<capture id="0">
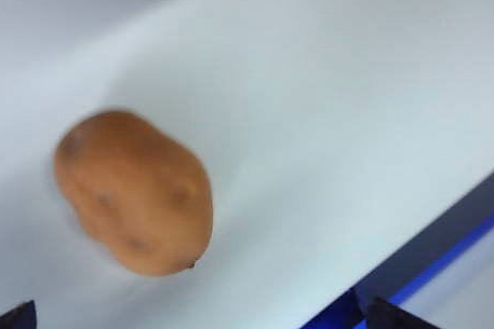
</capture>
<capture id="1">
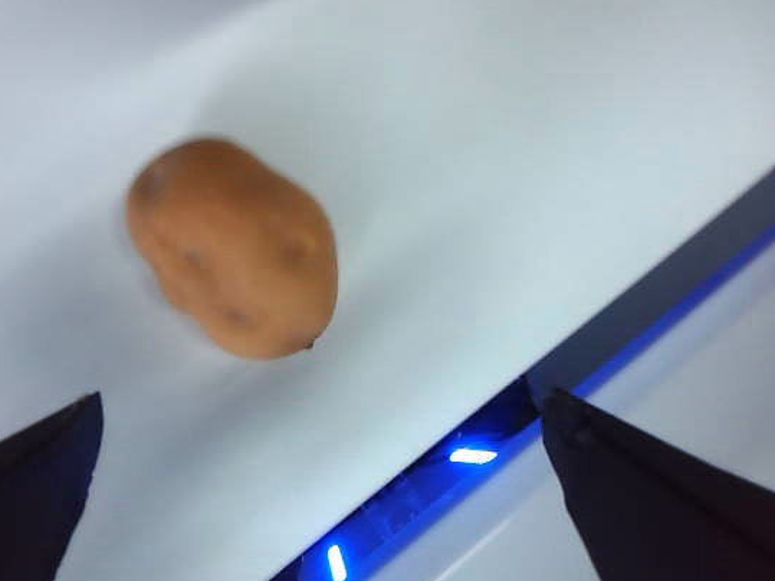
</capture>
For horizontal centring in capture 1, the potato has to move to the right.
